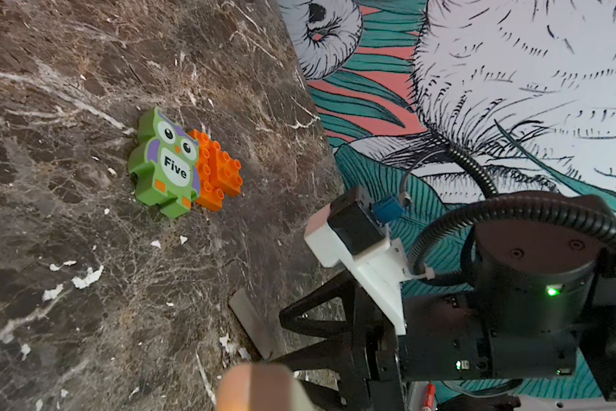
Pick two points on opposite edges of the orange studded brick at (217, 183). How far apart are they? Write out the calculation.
Actual span ≈ 5.7 cm
Endpoints: (214, 141), (220, 208)
Span in the image = √((220 − 214)² + (208 − 141)²) = 67 px
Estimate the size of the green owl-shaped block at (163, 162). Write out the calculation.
Actual span ≈ 7.2 cm
Endpoints: (162, 115), (165, 214)
Span in the image = √((165 − 162)² + (214 − 115)²) = 99 px
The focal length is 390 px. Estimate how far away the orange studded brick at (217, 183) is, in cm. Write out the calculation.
Depth = focal length × actual span ÷ span in the image = 390 × 5.7 ÷ 67 = 33.2 cm
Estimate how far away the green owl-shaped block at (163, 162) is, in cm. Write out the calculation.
Depth = focal length × actual span ÷ span in the image = 390 × 7.2 ÷ 99 = 28.4 cm
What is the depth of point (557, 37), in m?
0.614
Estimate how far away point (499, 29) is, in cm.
64.9
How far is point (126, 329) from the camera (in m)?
0.229
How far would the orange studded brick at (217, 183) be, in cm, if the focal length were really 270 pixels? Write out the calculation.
Depth = focal length × actual span ÷ span in the image = 270 × 5.7 ÷ 67 = 23.0 cm
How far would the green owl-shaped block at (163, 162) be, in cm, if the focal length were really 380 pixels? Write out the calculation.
Depth = focal length × actual span ÷ span in the image = 380 × 7.2 ÷ 99 = 27.6 cm
